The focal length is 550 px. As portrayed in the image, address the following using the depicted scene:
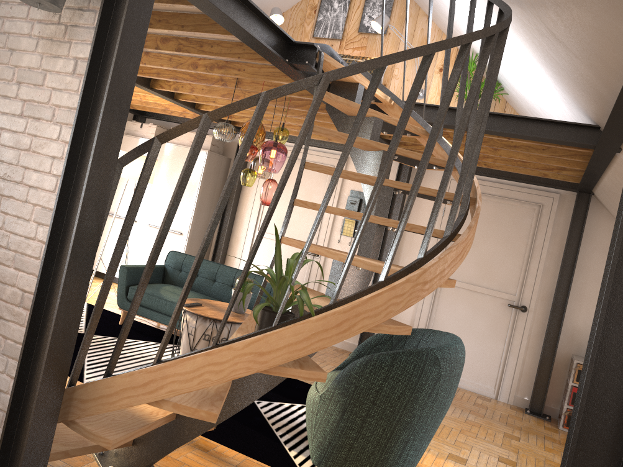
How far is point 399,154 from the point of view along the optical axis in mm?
3399

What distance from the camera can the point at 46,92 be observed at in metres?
2.33

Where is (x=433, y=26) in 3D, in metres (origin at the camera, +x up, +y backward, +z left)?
(2.46, -6.46, -1.45)

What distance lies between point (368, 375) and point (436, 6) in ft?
13.3

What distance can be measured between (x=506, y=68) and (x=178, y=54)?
2.83m

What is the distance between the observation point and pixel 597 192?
17.8 ft

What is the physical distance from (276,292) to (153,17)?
197 cm

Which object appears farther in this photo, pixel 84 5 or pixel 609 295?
pixel 84 5

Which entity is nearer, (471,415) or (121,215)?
(471,415)

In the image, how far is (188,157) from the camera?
2.23 m

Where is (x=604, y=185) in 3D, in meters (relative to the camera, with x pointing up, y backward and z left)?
(0.43, -4.93, -2.62)

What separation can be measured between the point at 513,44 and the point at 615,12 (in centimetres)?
188

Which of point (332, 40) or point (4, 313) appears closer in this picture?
point (4, 313)

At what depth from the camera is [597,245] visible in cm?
571

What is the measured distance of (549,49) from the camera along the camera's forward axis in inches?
132

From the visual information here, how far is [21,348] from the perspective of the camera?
2162mm

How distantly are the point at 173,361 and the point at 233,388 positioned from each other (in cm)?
56

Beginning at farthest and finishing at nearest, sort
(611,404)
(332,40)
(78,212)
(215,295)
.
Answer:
(332,40), (215,295), (78,212), (611,404)

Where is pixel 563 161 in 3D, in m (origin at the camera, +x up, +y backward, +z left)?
(0.62, -4.68, -2.15)

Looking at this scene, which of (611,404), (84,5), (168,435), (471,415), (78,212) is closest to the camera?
(611,404)

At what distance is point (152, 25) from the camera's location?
3.27 m

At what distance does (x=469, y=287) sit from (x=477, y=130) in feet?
12.2

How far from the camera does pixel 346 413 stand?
318 centimetres
